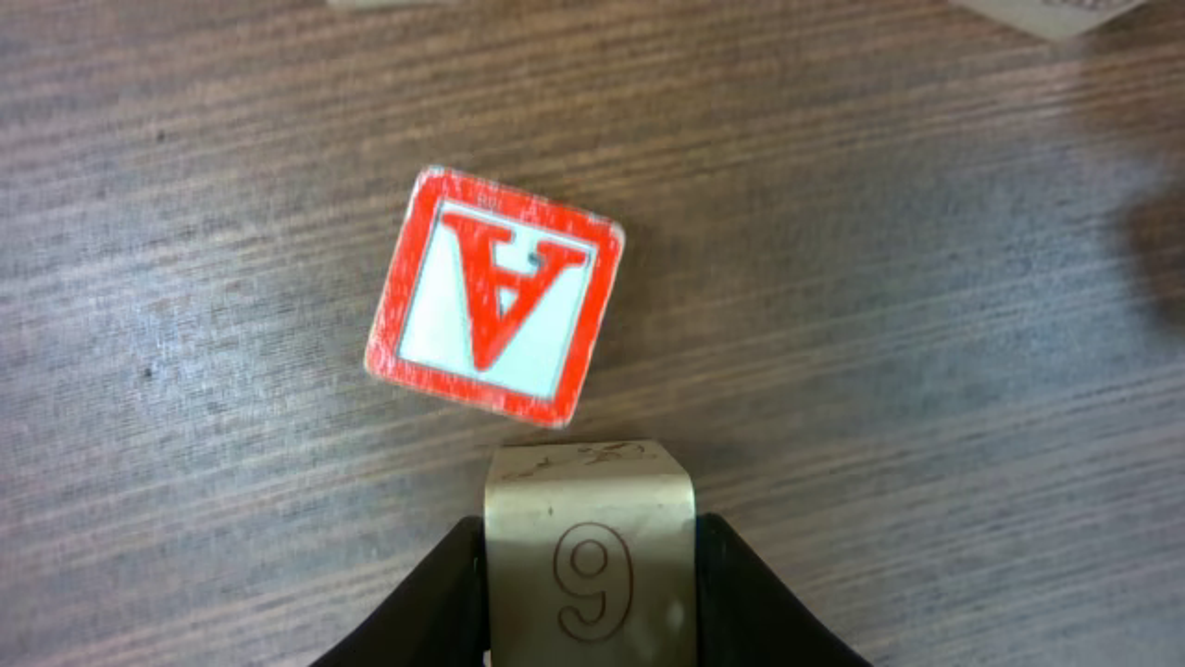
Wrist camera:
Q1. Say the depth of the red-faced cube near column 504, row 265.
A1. 8.2 cm

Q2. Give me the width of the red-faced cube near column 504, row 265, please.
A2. 2.9 cm

